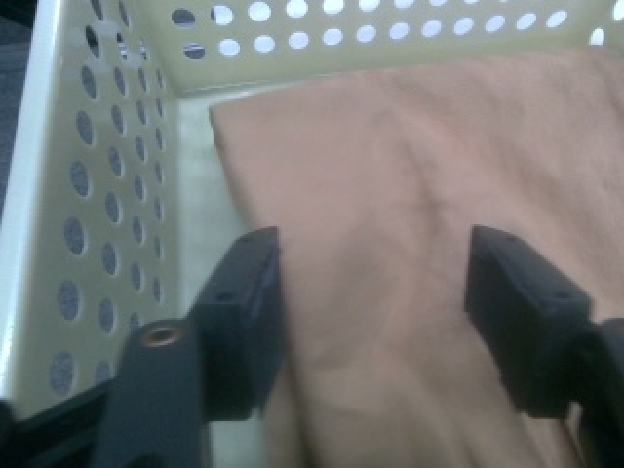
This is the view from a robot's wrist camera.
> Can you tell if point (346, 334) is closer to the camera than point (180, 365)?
no
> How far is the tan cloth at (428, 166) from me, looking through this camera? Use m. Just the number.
0.149
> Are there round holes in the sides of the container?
Yes, rows of them
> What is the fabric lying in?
A pale yellow plastic basket
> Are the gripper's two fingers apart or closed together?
Apart, open
